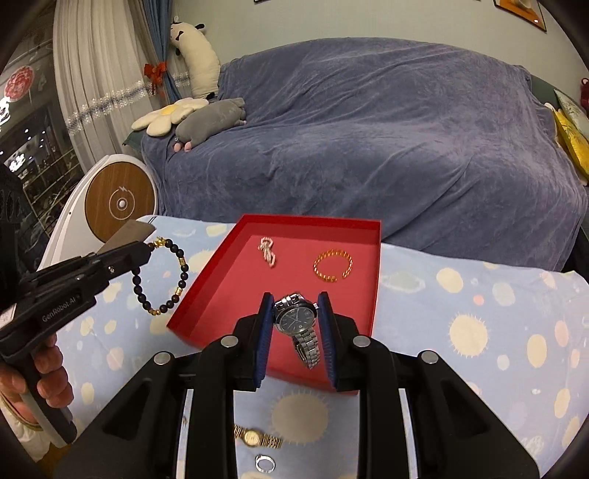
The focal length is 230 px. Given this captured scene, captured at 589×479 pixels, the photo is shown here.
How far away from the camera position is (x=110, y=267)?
116mm

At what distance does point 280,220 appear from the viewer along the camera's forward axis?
1.259 feet

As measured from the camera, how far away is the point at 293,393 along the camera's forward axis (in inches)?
8.21

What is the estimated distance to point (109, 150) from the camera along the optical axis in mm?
1050

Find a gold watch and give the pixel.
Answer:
(254, 437)

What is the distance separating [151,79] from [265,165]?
52.88 inches

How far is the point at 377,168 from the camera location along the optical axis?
67.0 centimetres

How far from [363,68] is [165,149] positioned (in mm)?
1133

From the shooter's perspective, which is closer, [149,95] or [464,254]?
[464,254]

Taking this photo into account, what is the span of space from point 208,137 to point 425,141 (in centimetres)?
103.5

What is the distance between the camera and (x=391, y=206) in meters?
0.69

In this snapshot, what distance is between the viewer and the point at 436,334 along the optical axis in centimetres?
22.5

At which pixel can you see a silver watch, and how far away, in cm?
[296,321], 11.4 cm

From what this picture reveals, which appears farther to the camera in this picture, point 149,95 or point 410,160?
point 149,95

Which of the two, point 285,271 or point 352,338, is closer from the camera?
point 352,338

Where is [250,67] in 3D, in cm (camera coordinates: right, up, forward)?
(-29.5, 113.7, 116.3)

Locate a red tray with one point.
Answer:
(376, 273)

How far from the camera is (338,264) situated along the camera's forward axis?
1.111 feet

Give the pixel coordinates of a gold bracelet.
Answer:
(333, 265)

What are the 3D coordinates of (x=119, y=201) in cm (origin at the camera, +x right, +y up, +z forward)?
(-90.9, 19.5, 90.6)

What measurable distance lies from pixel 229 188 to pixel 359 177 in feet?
1.81

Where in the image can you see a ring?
[266,463]
